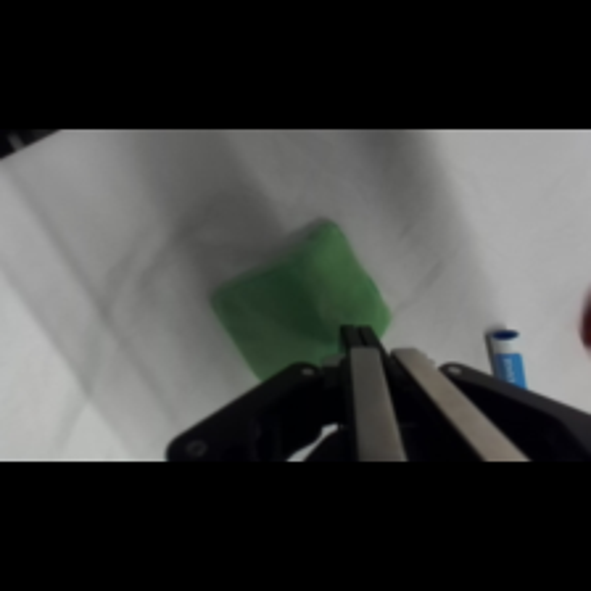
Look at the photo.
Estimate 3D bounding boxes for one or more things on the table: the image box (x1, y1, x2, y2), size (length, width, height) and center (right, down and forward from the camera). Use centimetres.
1. green cloth: [211, 224, 390, 380], [9.7, 7.8, 2.2], [0.5, 0.9, 20.5] cm

